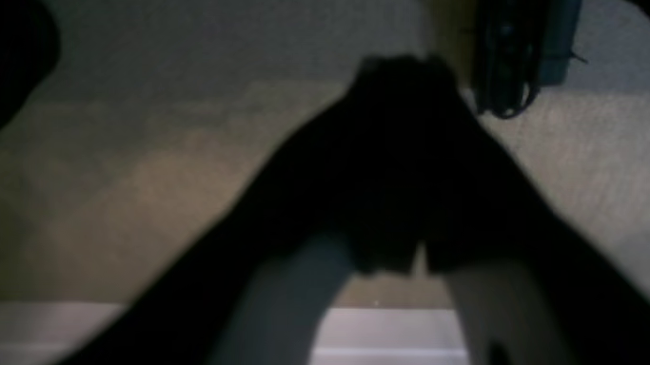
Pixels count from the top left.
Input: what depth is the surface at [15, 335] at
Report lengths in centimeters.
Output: 119.0 cm.
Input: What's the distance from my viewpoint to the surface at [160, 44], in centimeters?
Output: 72.3 cm.
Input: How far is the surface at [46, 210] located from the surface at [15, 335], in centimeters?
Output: 34.5 cm.
